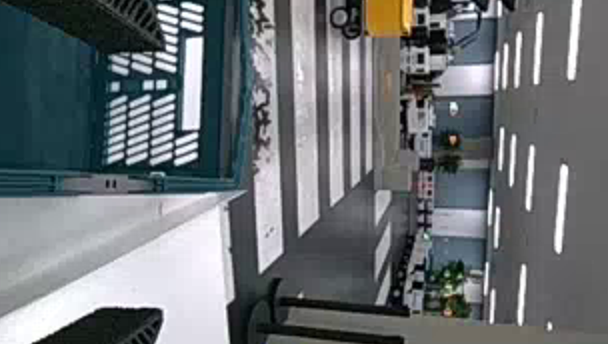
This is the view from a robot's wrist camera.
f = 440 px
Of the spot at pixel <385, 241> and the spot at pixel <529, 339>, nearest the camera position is the spot at pixel <529, 339>.
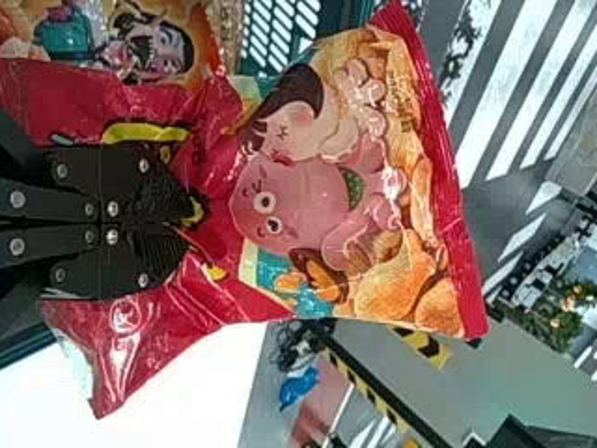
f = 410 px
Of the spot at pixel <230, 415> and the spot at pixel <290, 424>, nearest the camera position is the spot at pixel <230, 415>.
